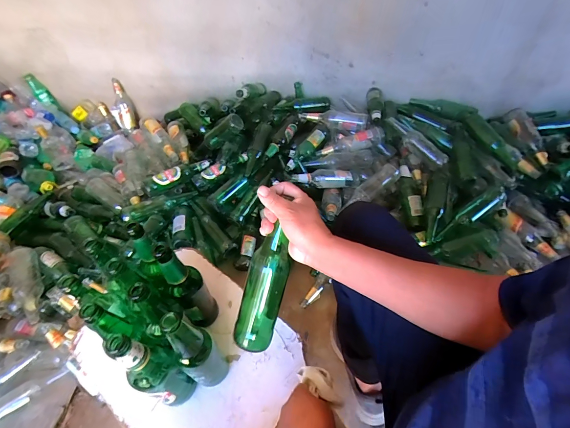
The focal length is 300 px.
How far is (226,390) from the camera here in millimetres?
574

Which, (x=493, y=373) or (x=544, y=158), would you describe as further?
(x=544, y=158)

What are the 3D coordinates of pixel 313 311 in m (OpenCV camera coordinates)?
(0.087, 0.298, 0.914)

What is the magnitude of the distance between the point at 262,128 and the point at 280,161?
0.469ft

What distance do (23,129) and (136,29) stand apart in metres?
0.675

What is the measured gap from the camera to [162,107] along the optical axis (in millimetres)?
1428

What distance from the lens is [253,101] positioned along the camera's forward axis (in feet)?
3.888

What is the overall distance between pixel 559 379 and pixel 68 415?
3.338ft

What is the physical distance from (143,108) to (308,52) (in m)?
0.821

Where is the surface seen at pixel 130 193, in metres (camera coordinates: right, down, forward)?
(-0.561, -0.074, 1.089)

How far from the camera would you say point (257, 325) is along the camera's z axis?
1.626ft

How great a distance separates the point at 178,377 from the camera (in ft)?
1.755

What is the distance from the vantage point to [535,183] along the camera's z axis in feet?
3.389

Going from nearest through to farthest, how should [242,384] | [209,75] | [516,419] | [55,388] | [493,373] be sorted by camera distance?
1. [516,419]
2. [493,373]
3. [242,384]
4. [55,388]
5. [209,75]

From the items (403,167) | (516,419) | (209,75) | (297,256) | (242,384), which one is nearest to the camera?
(516,419)

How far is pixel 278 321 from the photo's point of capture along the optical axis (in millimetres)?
646

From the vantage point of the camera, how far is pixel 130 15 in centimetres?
110.0

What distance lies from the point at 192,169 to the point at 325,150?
49.7cm

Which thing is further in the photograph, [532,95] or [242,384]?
[532,95]

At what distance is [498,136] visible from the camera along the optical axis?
105.9 cm

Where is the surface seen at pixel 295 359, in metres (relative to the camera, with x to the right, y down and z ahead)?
(0.022, 0.289, 0.596)

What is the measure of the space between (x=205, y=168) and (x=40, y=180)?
2.379 feet

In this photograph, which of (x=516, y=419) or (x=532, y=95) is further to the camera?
(x=532, y=95)
